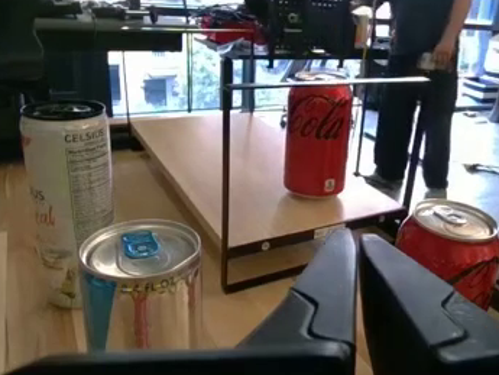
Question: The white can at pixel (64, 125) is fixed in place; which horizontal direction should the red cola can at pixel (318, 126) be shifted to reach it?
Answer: Left.

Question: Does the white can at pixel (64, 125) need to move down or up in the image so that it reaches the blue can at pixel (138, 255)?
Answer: Down.

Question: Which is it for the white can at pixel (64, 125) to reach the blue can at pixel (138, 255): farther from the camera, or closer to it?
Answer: Closer.

